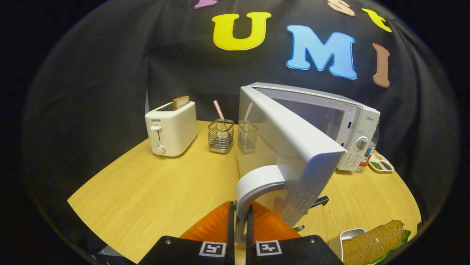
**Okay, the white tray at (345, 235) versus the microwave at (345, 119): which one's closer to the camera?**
the white tray

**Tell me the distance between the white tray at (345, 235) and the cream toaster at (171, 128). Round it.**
approx. 22 inches

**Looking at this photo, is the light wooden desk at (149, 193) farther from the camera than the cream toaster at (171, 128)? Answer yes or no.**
no

